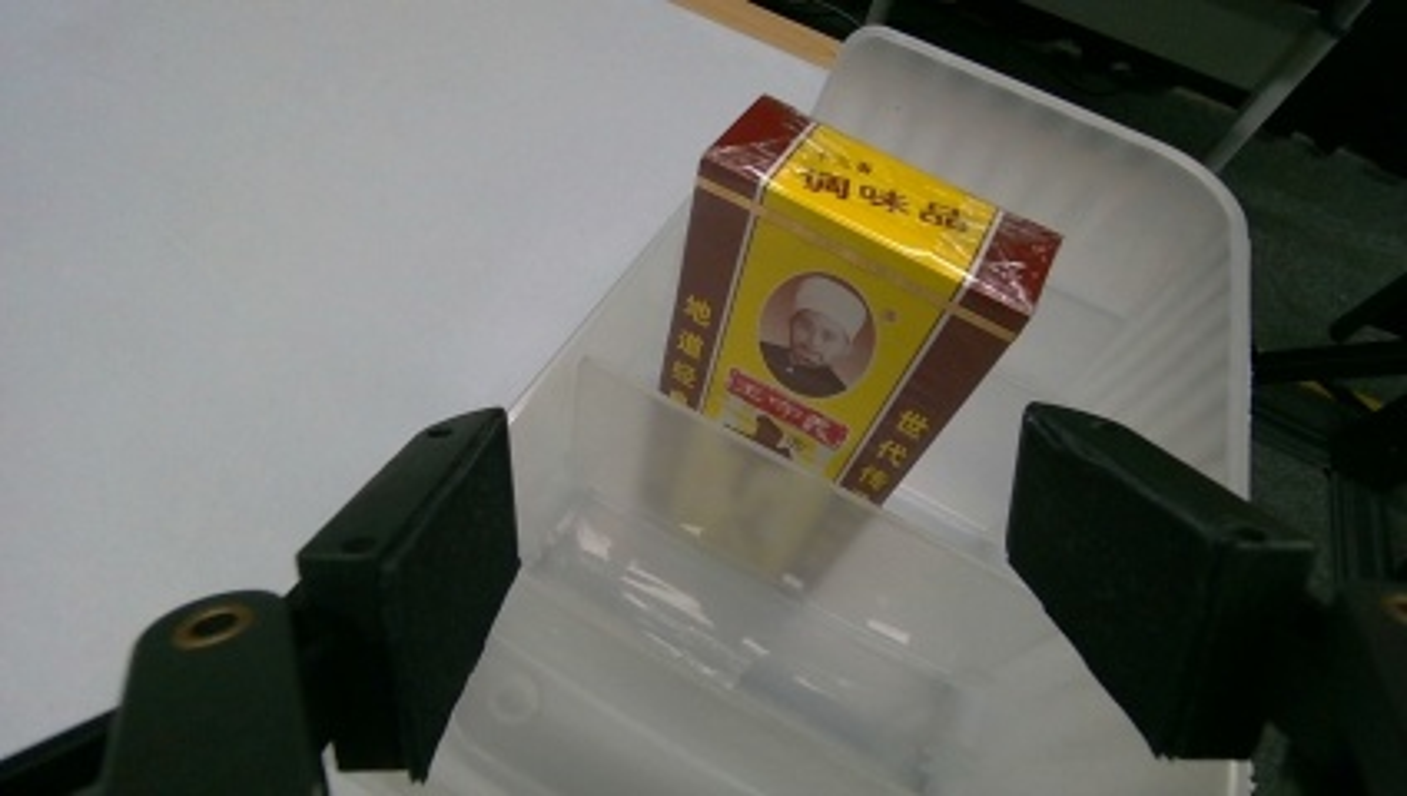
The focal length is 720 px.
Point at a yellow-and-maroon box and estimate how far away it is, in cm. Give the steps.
Position in the image: (861, 276)
Endpoints: (688, 236), (985, 376)
Size in the image = √((985 - 688)² + (376 - 236)²) = 328 px
Real size ≈ 6.0 cm
Depth = focal length · real size / size in the image = 720 · 6.0 / 328 = 13.2 cm
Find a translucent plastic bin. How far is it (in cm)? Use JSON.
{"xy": [764, 638], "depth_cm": 20.4}
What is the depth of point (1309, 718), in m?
0.061
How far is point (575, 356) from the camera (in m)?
0.179
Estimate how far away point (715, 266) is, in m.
0.140
